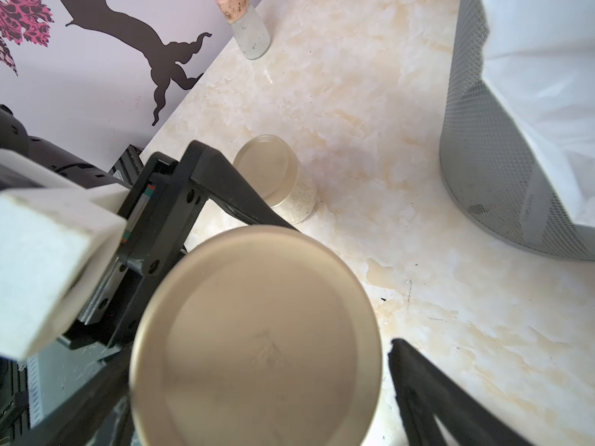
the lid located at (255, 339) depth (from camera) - 89 millimeters
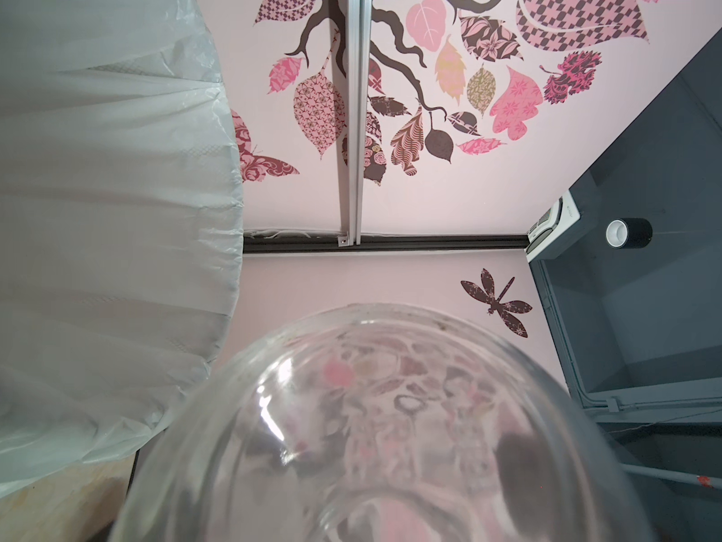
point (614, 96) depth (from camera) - 493 millimeters
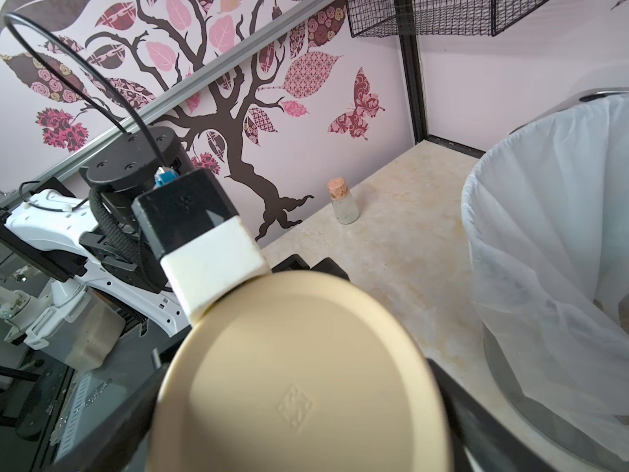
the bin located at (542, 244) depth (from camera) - 312 millimeters
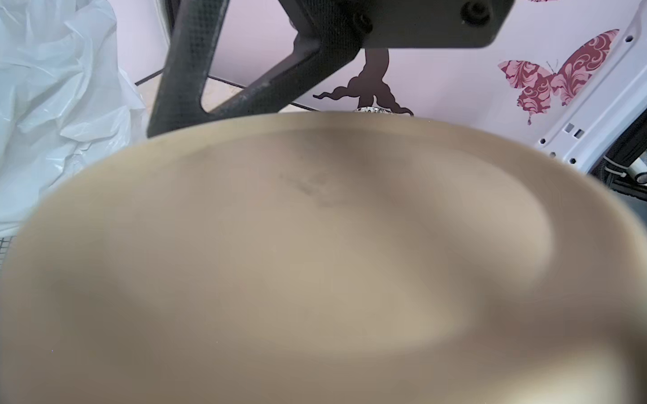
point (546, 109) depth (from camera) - 619 millimeters
